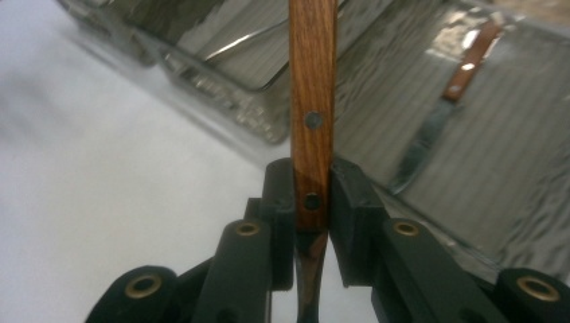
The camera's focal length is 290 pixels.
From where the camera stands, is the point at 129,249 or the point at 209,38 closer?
point at 129,249
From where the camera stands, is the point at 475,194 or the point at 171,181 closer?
point at 475,194
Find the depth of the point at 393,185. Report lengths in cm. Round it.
23
